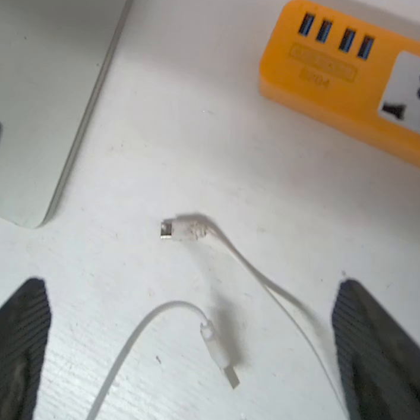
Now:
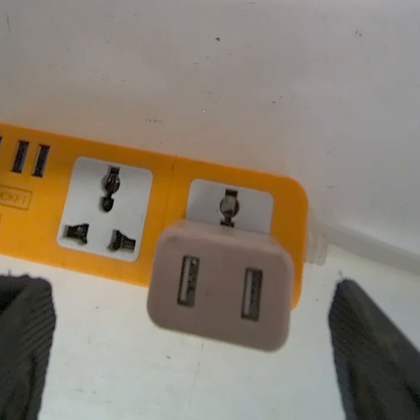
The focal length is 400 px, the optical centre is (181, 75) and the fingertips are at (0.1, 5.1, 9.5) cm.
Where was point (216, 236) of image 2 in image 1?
out of view
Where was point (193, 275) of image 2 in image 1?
out of view
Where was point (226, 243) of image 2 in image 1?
out of view
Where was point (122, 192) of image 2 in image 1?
out of view
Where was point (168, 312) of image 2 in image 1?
out of view
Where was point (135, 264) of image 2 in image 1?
out of view
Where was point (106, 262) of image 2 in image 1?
out of view
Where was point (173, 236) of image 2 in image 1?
out of view
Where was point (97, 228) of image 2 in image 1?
[414, 110]
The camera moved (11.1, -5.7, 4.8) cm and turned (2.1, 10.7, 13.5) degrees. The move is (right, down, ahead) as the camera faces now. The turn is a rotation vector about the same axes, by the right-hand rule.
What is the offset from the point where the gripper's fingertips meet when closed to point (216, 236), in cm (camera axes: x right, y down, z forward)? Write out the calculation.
In image 1: out of view, so can't triangulate
Estimated depth ≈ 12.0 cm
Right of the camera ≈ 1.0 cm
Down from the camera ≈ 4.5 cm
From the fingertips = (right, down, depth) - fingertips = (1.0, 4.5, 12.0) - (0.1, 5.1, 9.5) = (0.9, -0.6, 2.5) cm
If I closed now, would that point be between the fingertips? no
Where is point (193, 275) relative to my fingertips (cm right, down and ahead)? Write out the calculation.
In image 1: out of view, so can't triangulate
Estimated depth ≈ 11.7 cm
Right of the camera ≈ 0.4 cm
Down from the camera ≈ 5.4 cm
From the fingertips = (right, down, depth) - fingertips = (0.4, 5.4, 11.7) - (0.1, 5.1, 9.5) = (0.3, 0.3, 2.2) cm
If I closed now, would that point be between the fingertips? no
